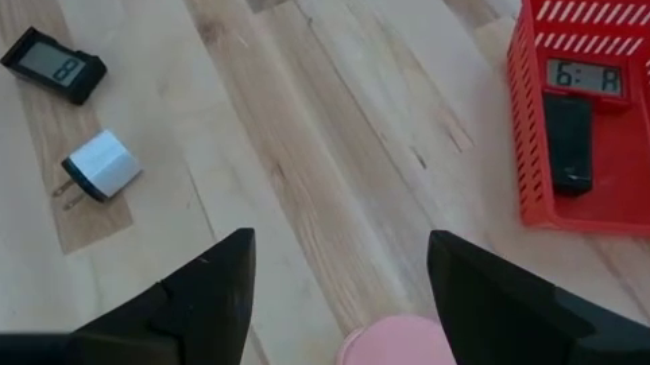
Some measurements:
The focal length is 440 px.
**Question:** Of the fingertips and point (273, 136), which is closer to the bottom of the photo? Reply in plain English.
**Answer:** The fingertips are nearer the bottom of the photo than point (273, 136).

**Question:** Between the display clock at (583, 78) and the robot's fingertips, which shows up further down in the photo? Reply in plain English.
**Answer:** The robot's fingertips are further down in the photo.

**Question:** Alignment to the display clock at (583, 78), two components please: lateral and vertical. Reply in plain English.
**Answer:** Move the gripper 6.8 inches right and 0.5 inches up.

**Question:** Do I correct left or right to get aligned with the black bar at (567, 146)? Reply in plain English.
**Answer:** My answer: right.

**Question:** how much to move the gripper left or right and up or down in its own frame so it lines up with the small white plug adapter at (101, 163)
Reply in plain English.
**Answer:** The in-plane displacement from the gripper axis to the small white plug adapter at (101, 163) amounts to 5.1 inches left and 1.2 inches down.

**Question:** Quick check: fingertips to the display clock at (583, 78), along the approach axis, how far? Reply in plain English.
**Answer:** Approximately 7.5 inches.

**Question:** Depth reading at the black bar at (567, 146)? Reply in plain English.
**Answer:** That's 10.3 inches.

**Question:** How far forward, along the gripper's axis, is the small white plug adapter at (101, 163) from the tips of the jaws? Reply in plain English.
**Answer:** Around 5.8 inches to go.

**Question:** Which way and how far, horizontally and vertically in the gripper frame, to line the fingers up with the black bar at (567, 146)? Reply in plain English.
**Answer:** The in-plane displacement from the gripper axis to the black bar at (567, 146) amounts to 5.9 inches right and 0.8 inches down.

